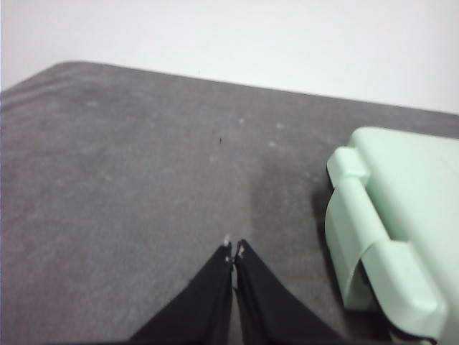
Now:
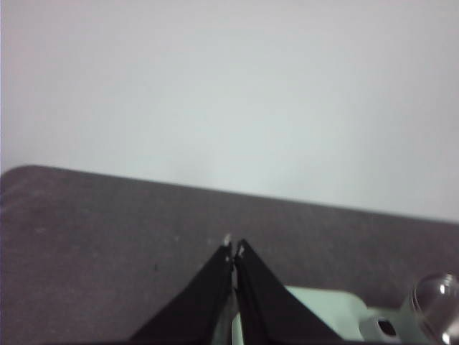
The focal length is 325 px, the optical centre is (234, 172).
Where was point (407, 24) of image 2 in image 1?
out of view
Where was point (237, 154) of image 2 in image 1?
[305, 41]
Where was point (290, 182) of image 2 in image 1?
[367, 78]
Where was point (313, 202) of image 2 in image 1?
[394, 104]
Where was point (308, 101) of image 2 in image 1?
out of view
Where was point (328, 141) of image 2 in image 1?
[418, 19]
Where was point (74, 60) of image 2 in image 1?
out of view
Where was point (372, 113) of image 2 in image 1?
out of view
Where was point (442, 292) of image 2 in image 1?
out of view
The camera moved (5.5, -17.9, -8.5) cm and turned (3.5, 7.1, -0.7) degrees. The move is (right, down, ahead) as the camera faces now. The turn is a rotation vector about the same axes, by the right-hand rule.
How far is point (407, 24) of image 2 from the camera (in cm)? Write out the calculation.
Same point in image 1: out of view, so can't triangulate
Estimated depth ~ 66.3 cm
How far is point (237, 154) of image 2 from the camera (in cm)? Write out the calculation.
Same point in image 1: (305, 41)
Lens distortion: small
Without the rotation = (305, 41) rotated by (-3.5, -7.1, 0.7) degrees = (264, 66)
Parallax in y = 66 - 154 = -88 px
Pixels from centre = 66 - 172 = -106 px
Depth = (focal length * move down - pixels from centre * move ahead) / parallax = (325 * (-17.9) - (-106) * (-8.5)) / (-88) = (-5817.5 - 901) / (-88) = -6718.5 / (-88) = 76.3 cm
